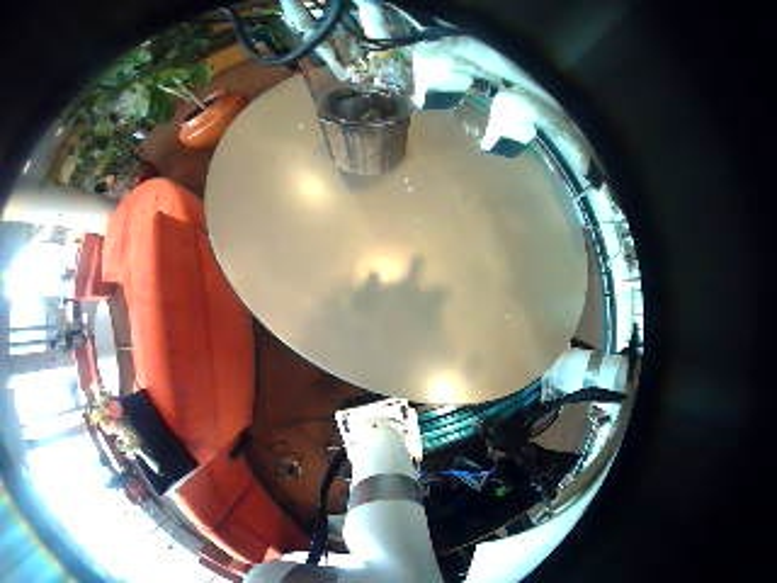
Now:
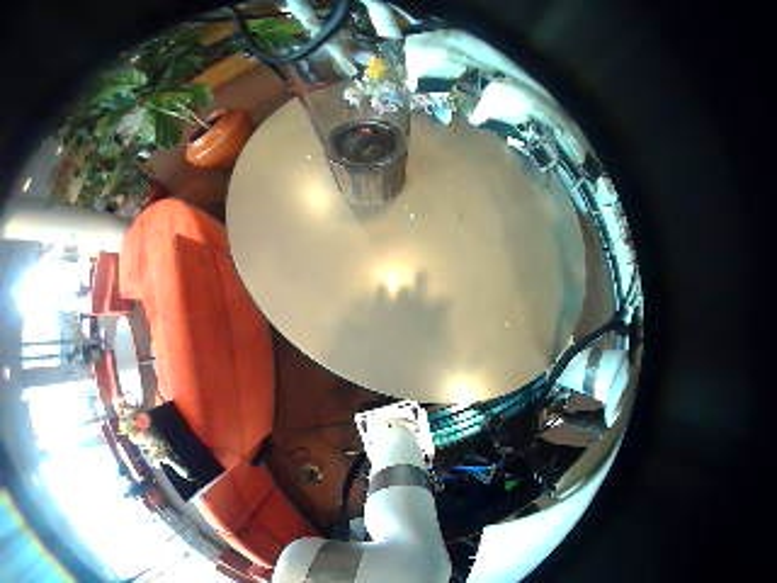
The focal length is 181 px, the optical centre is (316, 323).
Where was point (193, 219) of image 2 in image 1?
[178, 199]
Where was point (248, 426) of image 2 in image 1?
[226, 418]
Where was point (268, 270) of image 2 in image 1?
[243, 244]
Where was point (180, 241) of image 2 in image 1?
[163, 221]
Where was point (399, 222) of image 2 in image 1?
[396, 195]
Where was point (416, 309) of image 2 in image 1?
[409, 296]
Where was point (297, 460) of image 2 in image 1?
[277, 452]
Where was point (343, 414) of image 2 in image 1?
[325, 409]
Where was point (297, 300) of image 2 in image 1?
[274, 277]
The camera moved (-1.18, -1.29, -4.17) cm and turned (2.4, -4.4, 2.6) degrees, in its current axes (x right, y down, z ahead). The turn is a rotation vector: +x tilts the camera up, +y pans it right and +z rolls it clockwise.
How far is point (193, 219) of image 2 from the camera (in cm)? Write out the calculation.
Same point in image 1: (178, 199)
Lens distortion: too large to triangulate
Depth: about 78.8 cm
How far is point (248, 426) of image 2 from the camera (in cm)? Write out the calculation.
Same point in image 1: (226, 418)
Lens distortion: too large to triangulate
Depth: about 82.3 cm
